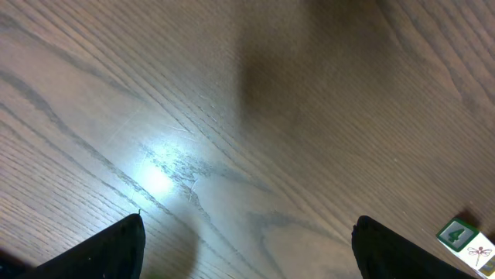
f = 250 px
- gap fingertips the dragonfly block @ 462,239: 265mm
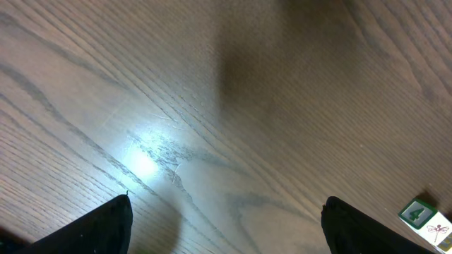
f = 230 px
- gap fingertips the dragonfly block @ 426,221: 264mm
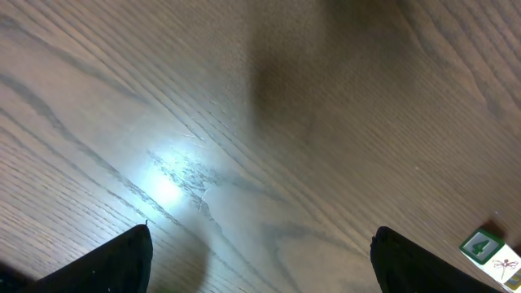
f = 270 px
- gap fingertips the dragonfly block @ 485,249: 267mm
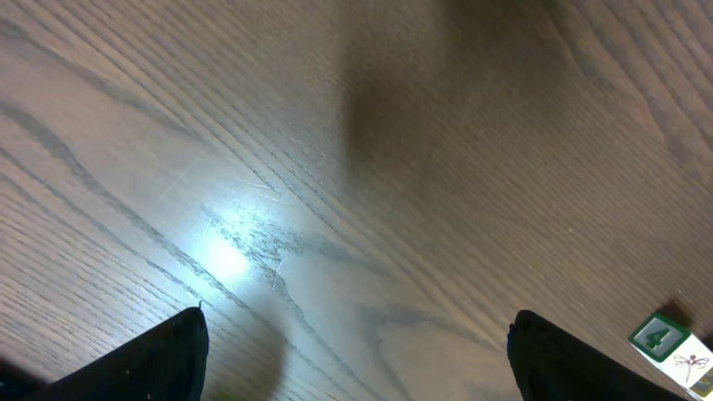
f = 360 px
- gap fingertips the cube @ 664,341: 267mm
